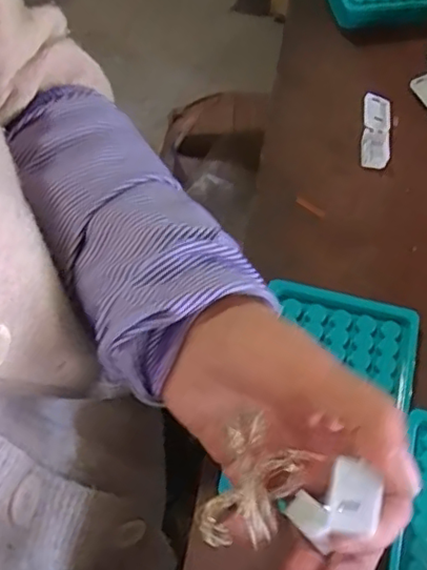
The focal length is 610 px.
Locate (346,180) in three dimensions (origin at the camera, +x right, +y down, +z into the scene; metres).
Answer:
(0.096, -0.075, 0.435)

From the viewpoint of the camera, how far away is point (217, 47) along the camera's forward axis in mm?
1597

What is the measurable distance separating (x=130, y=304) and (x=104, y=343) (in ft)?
0.071

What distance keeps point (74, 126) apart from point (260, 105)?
70.2 centimetres

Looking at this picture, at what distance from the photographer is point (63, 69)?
15.24 inches

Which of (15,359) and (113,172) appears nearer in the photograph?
(15,359)

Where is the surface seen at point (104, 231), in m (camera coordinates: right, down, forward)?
(-0.052, -0.025, 0.309)

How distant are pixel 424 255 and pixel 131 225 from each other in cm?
21.1

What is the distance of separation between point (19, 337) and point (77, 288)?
1.44 inches

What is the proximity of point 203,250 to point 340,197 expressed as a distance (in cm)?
17.4

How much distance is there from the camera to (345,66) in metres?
0.473

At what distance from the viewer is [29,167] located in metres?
0.335

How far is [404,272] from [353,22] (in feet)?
0.722

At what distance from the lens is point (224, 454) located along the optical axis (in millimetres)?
301

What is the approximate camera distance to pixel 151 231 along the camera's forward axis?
296 mm

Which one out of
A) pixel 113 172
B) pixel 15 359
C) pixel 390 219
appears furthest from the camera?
pixel 390 219

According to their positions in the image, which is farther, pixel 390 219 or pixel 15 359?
pixel 390 219

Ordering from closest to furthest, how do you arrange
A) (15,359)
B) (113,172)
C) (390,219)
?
(15,359) < (113,172) < (390,219)

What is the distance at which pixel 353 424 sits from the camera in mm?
230

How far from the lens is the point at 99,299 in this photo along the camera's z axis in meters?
0.295

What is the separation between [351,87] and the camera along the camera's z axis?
1.522 feet

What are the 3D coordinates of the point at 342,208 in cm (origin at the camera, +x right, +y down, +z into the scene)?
(9.0, -5.3, 42.2)
